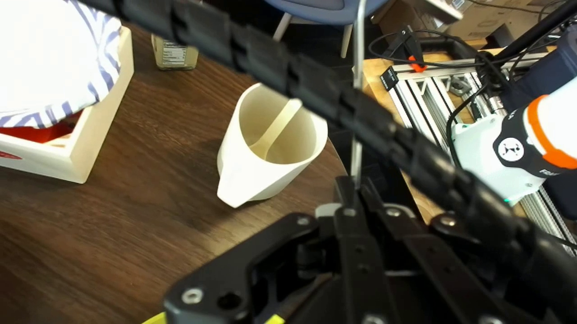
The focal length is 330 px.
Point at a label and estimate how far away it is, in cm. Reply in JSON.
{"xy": [173, 61], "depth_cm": 35.6}
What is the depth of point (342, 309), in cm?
7.9
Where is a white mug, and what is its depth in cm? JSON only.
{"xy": [255, 178], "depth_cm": 25.7}
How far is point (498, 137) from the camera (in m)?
0.543
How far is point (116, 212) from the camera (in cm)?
29.6
